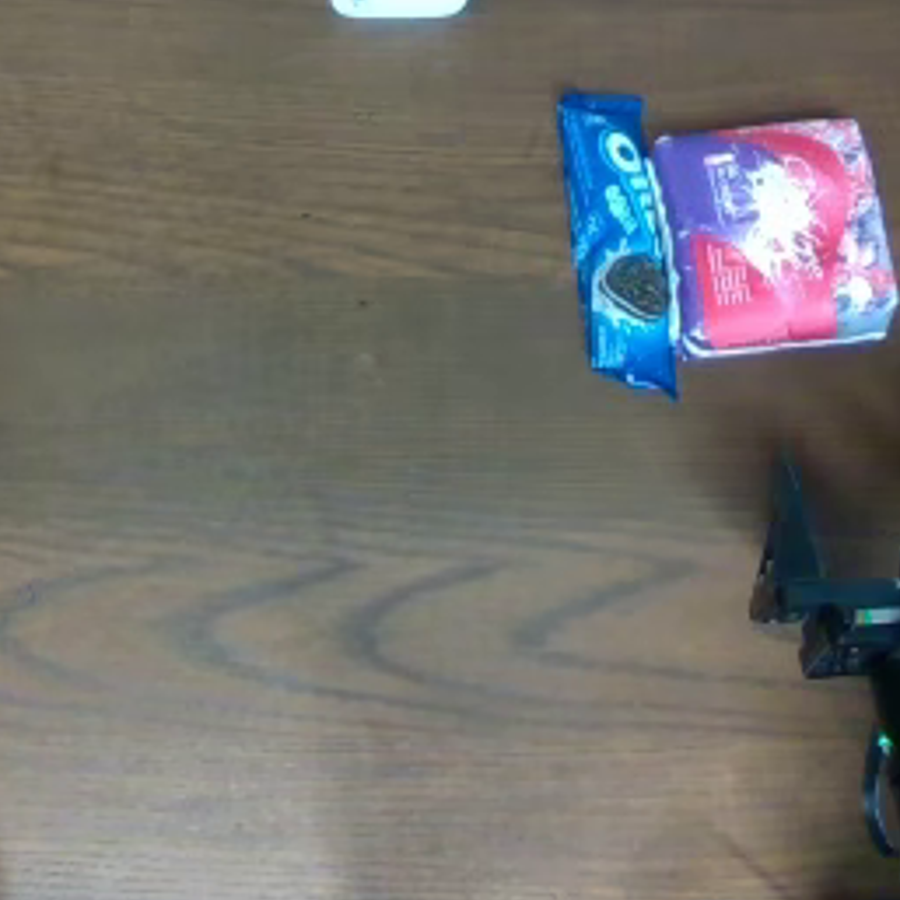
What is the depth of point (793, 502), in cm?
73.5
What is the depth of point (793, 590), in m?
0.702
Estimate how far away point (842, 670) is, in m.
0.741
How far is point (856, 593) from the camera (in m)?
0.699
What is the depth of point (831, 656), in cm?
71.7
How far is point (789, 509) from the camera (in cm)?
73.2
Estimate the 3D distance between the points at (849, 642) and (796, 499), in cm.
7.2
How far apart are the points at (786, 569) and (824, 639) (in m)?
0.035
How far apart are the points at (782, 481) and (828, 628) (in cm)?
7.7
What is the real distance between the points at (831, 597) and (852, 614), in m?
0.011
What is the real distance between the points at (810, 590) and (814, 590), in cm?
0.1
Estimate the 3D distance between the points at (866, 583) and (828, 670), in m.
0.060
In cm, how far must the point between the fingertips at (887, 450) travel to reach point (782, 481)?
5.9
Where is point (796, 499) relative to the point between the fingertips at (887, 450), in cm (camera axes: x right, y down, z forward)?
-5.1, 2.1, -2.6
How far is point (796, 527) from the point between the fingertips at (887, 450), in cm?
7.5
